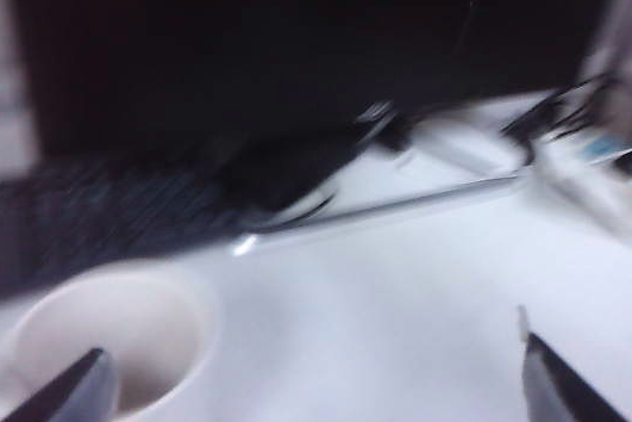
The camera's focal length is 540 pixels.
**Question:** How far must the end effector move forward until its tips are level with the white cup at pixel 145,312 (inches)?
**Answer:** The white cup at pixel 145,312: 5.4 in.

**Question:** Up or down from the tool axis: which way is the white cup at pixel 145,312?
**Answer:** Go down.

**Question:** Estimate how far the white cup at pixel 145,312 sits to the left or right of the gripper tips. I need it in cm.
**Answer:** It comes to 10.5 cm to the left.

